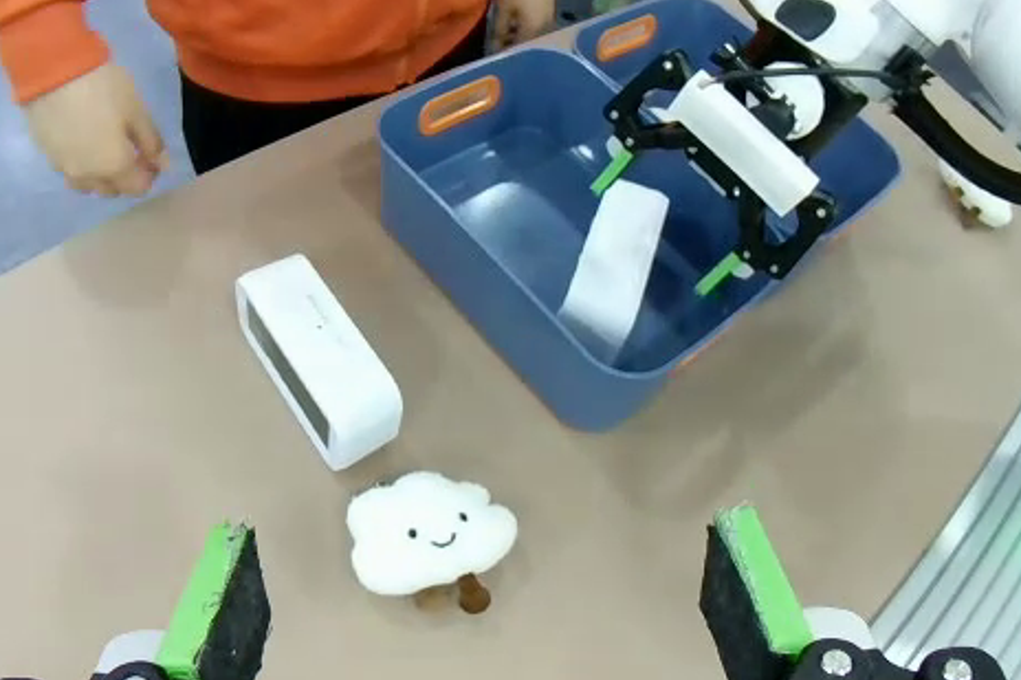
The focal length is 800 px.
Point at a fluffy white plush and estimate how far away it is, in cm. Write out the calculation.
Pixel: (425, 531)
Edges: (353, 548), (506, 509)
Span in pixels = sqrt((506 - 353)^2 + (548 - 509)^2) = 158 px
Real span ≈ 9.6 cm
Depth = focal length * real span / span in pixels = 800 * 9.6 / 158 = 48.6 cm
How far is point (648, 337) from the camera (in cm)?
60.1
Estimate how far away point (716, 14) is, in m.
0.727
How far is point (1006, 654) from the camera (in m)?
0.656
